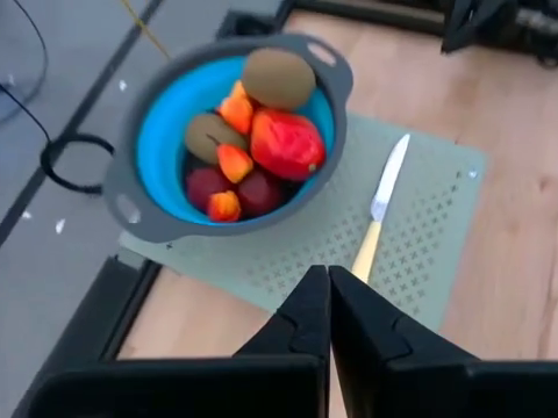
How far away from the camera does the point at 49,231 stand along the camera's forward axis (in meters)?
1.61

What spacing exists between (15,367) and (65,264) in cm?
40.6

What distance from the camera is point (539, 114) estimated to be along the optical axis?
0.56m

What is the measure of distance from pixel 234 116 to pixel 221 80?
0.05 metres

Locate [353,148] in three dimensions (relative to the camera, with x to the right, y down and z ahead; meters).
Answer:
(0.080, -0.065, 0.400)

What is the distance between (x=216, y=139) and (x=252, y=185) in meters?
0.06

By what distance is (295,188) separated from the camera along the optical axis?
0.35 m

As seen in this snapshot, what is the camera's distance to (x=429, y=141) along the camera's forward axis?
1.287ft

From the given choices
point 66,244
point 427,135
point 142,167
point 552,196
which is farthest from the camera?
point 66,244

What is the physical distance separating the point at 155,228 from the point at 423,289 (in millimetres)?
238

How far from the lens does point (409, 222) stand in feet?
1.18

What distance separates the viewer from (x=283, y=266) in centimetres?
35.8

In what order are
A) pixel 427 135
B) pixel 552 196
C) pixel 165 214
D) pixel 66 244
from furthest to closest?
pixel 66 244, pixel 552 196, pixel 427 135, pixel 165 214

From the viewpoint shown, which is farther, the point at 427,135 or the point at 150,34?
the point at 150,34

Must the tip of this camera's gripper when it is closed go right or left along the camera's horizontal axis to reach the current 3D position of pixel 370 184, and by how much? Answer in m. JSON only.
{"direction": "right", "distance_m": 0.080}

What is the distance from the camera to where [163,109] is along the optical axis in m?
0.37

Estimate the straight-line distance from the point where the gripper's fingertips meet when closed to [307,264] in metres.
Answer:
0.25

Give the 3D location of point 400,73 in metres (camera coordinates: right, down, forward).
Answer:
(0.201, -0.224, 0.618)

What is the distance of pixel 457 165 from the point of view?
0.38m

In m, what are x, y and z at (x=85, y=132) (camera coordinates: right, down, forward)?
(-0.903, -0.356, 1.780)

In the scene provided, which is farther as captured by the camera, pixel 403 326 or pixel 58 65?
pixel 58 65

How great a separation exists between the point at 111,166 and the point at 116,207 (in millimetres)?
40

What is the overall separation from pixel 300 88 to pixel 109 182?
0.18 metres

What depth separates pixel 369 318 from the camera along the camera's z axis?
0.236 feet

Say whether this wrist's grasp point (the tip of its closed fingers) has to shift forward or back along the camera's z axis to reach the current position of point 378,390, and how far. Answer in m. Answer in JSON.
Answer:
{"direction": "back", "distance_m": 0.047}

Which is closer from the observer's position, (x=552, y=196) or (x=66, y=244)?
(x=552, y=196)

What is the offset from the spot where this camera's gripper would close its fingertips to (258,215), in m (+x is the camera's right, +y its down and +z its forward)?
(-0.032, -0.014, 0.238)
